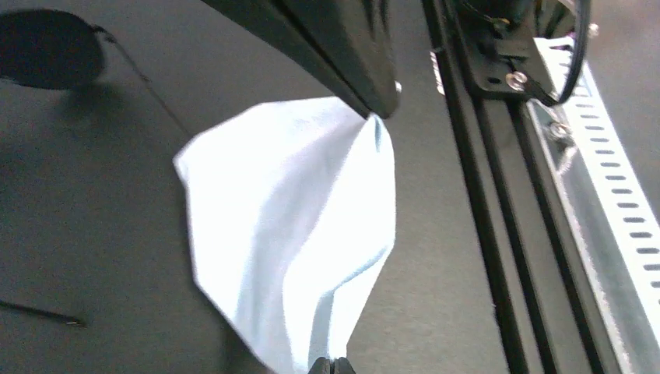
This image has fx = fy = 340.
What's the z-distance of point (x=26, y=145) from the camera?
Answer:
Depth: 19.7 cm.
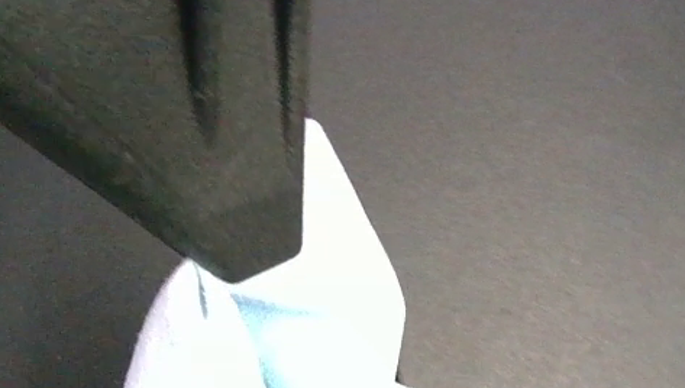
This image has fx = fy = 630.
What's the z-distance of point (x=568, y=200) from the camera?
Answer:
Depth: 18.2 cm.
